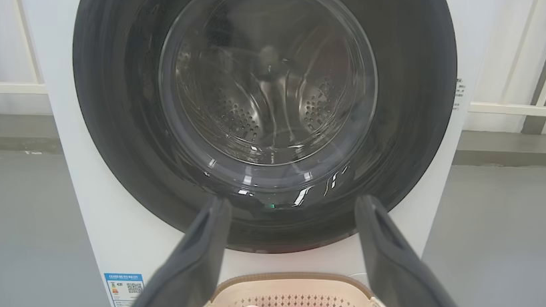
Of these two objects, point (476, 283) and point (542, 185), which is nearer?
point (476, 283)

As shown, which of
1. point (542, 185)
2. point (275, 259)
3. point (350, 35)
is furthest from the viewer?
point (542, 185)

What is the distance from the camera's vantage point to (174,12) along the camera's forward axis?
1.303 feet

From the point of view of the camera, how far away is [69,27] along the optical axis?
40.4 centimetres

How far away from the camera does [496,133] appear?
155.3 cm

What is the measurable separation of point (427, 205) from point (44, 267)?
0.876m

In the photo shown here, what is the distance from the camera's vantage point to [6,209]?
3.373 feet

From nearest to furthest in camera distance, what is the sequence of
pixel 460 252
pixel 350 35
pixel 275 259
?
pixel 350 35 < pixel 275 259 < pixel 460 252

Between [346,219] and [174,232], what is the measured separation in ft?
0.935

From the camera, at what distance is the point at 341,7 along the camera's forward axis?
387 millimetres

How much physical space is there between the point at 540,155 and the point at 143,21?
1681mm

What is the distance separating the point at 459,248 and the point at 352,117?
63.8 centimetres

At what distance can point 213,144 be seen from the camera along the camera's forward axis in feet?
1.690

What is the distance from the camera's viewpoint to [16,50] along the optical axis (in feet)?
4.402

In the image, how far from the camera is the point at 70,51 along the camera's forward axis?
1.367 ft

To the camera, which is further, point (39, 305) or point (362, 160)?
point (39, 305)

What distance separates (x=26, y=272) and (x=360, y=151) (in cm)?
83.0

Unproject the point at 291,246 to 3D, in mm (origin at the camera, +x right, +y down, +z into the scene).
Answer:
(29, 146, 505)

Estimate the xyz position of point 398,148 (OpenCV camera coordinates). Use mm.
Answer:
(174, -6, 442)

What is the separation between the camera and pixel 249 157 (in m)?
0.527

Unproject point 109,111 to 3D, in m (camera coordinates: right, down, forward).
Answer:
(-0.208, -0.053, 0.422)

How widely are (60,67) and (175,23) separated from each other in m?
0.163
